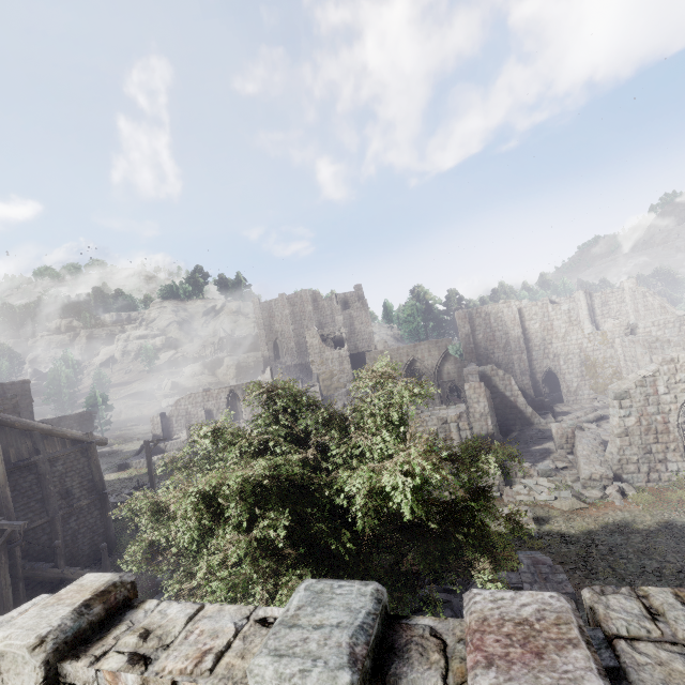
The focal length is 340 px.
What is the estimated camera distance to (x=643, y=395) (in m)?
17.4

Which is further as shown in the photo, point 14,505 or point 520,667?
point 14,505

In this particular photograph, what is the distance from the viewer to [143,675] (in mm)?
2182

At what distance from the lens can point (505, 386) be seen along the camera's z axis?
28719 mm

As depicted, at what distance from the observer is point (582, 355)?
35188 millimetres

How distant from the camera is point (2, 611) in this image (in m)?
12.1

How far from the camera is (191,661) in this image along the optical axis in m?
2.22

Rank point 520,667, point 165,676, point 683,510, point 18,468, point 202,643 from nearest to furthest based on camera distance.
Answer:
point 520,667 → point 165,676 → point 202,643 → point 683,510 → point 18,468

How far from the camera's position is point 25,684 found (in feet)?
7.98

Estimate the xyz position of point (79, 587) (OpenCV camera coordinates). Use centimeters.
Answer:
(-231, 215, 302)

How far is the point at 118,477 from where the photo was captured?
33.5 m

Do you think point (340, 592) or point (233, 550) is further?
point (233, 550)

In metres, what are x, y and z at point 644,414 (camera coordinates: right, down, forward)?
(15.33, 3.66, 17.36)

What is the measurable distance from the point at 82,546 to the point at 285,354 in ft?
148

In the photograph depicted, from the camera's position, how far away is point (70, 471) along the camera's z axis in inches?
709

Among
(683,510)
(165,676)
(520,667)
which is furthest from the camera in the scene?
(683,510)

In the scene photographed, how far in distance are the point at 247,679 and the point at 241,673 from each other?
0.07 meters

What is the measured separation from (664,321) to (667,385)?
21.9m

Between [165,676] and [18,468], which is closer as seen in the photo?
[165,676]

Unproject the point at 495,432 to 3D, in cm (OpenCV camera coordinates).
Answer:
(1076, 638, 2417)

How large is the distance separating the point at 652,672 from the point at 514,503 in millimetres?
19513

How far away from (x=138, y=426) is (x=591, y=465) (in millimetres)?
65033

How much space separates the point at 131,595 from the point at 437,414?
19.8 m
